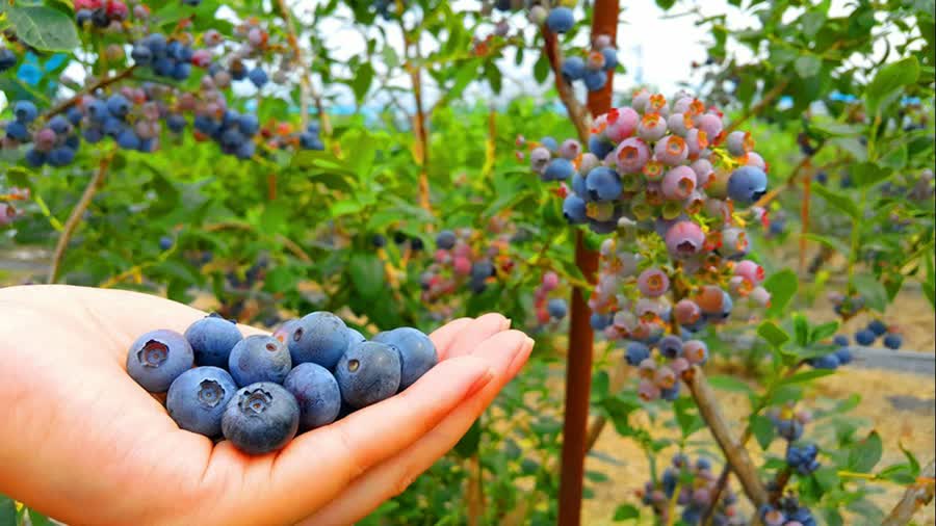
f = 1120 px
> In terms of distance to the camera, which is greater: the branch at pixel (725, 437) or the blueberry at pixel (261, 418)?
The branch
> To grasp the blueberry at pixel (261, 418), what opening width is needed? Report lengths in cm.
1.8 cm
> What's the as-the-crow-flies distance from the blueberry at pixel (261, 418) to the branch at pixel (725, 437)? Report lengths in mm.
216 mm
